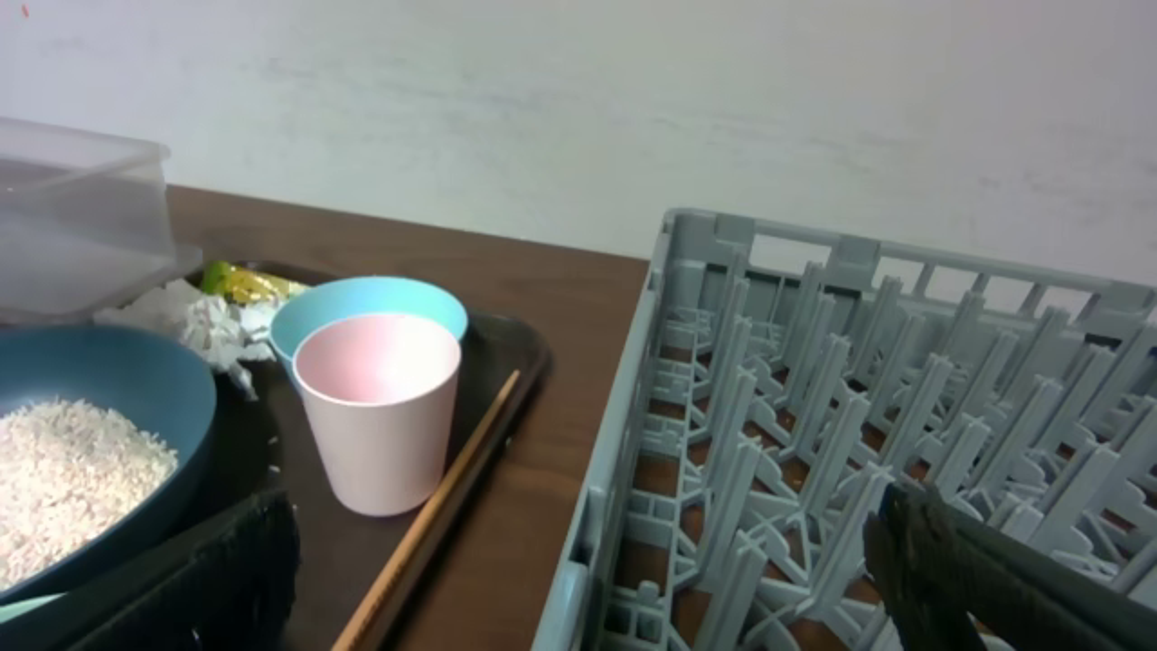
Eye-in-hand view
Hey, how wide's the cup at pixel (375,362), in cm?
Something like 6.4 cm.
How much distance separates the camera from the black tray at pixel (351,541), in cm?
28.0 cm from the camera.
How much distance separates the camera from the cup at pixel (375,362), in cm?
It's roughly 30.5 cm from the lens.
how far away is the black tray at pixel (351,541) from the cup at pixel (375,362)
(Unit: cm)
Around 8.8 cm.
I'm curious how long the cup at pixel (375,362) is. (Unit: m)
Maybe 0.099 m.
